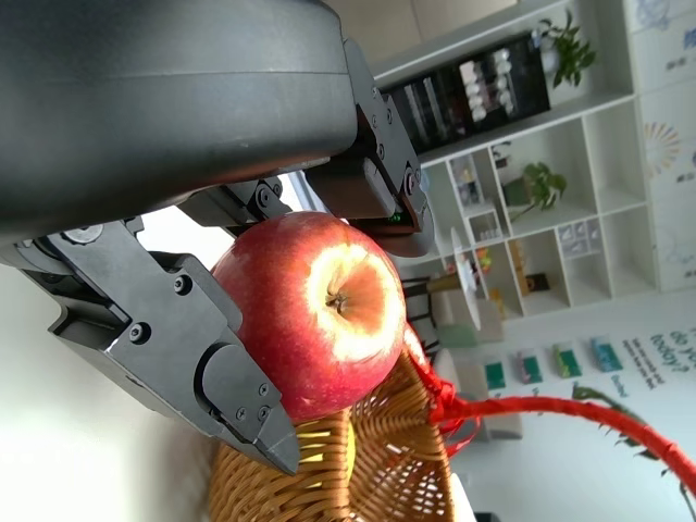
(1) Depth of the spot at column 586, row 452 from the viewer, in m? Answer in JSON.
Solution: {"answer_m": 2.64}
(2) In this picture, how far from the camera is the spot at column 660, row 285, in m? Answer in JSON.
Solution: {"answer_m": 3.53}
(3) Going by depth from the camera, is the spot at column 436, row 506 the nearer one relative to the spot at column 527, row 420? Answer in JSON.
Solution: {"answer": true}
(4) From where this photo was taken, how far away is the spot at column 504, row 393, in m? Answer in JSON.
Solution: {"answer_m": 3.33}
